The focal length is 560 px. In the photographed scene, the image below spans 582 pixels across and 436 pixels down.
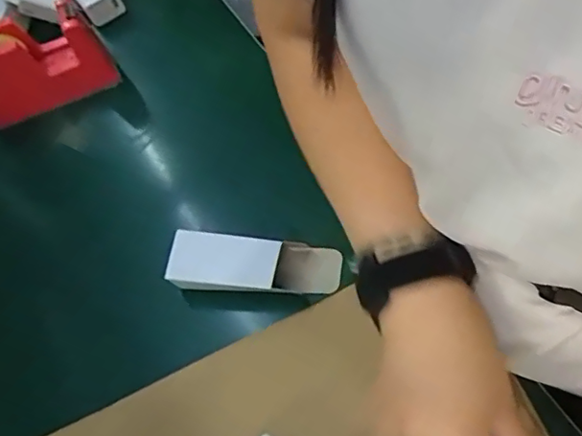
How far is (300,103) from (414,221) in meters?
0.104

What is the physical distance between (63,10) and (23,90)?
94 millimetres

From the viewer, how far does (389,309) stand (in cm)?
28.7

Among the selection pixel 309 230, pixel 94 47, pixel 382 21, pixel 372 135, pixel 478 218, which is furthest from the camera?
pixel 309 230

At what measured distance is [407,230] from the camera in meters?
0.292

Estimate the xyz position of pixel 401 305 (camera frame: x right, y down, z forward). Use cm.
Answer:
(5.8, 4.5, 28.1)

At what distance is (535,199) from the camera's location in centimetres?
19.0

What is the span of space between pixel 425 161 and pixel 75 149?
54.0 centimetres

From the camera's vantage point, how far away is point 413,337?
10.50 inches

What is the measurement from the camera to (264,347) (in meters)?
0.456

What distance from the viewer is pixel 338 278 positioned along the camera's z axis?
1.541 feet

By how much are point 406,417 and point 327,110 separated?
0.575 ft

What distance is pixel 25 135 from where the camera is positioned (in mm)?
656

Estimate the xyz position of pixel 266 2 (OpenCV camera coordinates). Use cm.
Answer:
(-1.1, -12.3, 33.8)

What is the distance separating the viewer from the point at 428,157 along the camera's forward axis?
8.80 inches

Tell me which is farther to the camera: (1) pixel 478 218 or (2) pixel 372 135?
(2) pixel 372 135

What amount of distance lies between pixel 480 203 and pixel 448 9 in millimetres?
79

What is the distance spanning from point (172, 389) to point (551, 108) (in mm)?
375

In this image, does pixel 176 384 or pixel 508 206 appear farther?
pixel 176 384

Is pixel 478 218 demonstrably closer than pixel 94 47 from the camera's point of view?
Yes

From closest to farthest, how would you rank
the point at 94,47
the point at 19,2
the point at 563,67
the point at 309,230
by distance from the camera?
the point at 563,67, the point at 94,47, the point at 19,2, the point at 309,230

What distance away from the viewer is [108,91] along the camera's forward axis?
63.1cm

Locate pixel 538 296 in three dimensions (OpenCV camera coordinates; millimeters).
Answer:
(135, 43, 284)
